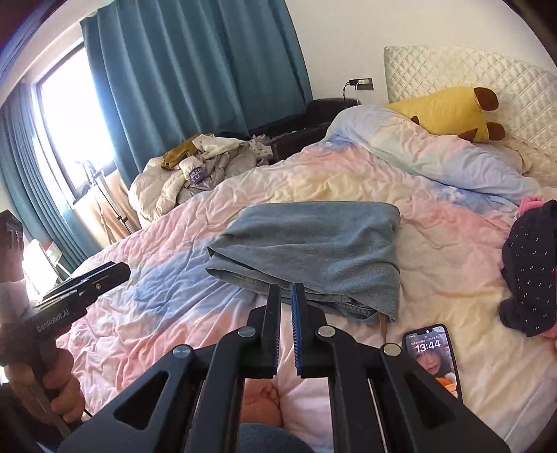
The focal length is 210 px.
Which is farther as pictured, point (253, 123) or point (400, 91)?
point (253, 123)

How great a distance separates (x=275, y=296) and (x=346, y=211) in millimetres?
342

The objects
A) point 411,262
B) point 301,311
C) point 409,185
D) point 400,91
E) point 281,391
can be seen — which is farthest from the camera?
point 400,91

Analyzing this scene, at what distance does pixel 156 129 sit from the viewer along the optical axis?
4.063 ft

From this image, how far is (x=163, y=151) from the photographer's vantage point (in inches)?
53.09

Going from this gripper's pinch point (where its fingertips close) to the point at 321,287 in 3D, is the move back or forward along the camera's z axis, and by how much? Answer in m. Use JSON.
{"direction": "forward", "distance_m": 0.175}

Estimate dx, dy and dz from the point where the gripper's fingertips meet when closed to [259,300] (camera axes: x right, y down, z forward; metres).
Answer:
(-0.044, 0.082, 0.243)

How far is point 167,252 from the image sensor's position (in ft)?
1.822

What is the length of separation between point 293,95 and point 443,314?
74.38 inches

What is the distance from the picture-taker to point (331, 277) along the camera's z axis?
0.309 metres

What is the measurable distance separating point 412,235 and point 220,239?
15.37 inches

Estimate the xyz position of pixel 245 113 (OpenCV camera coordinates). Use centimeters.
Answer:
(-30.3, -96.8, 149.9)

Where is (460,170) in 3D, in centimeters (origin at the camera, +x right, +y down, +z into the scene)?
(45.6, -16.4, 39.0)

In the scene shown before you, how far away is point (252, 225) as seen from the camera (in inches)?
16.56

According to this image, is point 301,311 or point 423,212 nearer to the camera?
point 301,311

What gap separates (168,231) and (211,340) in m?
0.456

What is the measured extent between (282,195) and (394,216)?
345 millimetres

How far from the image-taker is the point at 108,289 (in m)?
0.134

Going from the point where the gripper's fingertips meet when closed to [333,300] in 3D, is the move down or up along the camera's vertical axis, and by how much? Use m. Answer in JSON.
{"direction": "down", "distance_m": 0.066}

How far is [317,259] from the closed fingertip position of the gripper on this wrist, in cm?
21.6

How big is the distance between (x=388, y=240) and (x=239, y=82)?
5.401 feet

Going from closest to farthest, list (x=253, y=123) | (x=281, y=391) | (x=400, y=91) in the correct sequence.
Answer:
(x=281, y=391), (x=400, y=91), (x=253, y=123)

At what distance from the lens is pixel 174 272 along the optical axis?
0.483 m

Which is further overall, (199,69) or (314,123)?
(314,123)

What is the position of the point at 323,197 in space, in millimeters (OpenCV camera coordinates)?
(108, -98, 558)

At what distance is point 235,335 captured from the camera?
7.3cm

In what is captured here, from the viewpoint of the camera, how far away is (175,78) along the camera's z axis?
3.625ft
